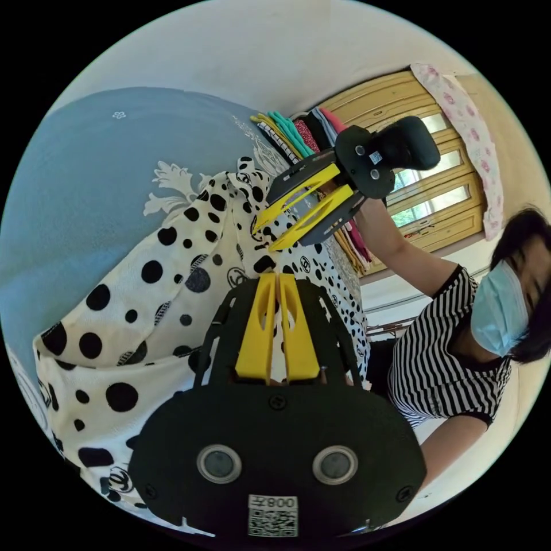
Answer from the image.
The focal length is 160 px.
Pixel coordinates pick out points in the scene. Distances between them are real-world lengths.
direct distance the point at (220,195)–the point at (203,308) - 18.0 cm
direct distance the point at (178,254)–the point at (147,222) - 5.5 cm
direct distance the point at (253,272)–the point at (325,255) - 31.1 cm
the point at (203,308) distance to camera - 16.7 cm
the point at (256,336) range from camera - 7.6 cm
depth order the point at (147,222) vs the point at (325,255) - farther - the point at (325,255)
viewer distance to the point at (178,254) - 15.3 cm
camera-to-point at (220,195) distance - 22.9 cm
